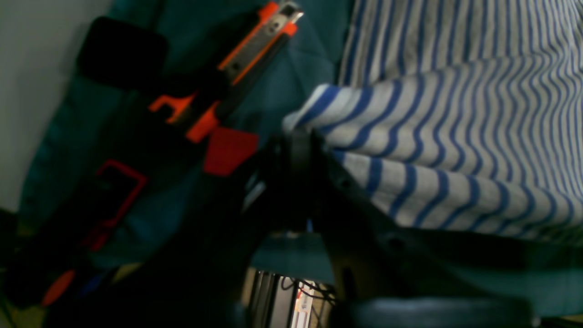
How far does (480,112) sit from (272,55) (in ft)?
0.673

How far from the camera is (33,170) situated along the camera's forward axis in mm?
164

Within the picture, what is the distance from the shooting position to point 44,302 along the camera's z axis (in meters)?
0.138

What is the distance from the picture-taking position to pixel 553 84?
10.20 inches

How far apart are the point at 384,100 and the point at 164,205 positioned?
0.187m

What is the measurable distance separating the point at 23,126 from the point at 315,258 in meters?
0.228

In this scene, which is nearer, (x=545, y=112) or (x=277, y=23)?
(x=277, y=23)

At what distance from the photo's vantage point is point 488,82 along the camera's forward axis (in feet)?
0.794

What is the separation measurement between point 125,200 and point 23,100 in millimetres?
101

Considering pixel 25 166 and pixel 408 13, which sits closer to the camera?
pixel 25 166

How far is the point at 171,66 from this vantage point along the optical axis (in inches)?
7.46

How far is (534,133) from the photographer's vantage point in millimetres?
248

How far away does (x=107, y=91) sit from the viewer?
7.08 inches

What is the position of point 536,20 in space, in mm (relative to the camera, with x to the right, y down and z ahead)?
(264, -160, 264)

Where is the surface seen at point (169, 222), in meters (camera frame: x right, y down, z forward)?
(-0.092, 0.041, 0.179)

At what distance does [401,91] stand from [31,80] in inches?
11.05

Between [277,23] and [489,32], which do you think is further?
[489,32]

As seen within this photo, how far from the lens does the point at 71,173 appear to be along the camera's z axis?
16.9cm

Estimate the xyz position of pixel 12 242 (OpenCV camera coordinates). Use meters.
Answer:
(-0.182, 0.049, 0.154)

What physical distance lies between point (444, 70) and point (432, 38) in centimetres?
3.4

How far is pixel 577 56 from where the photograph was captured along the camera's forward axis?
27.1 centimetres
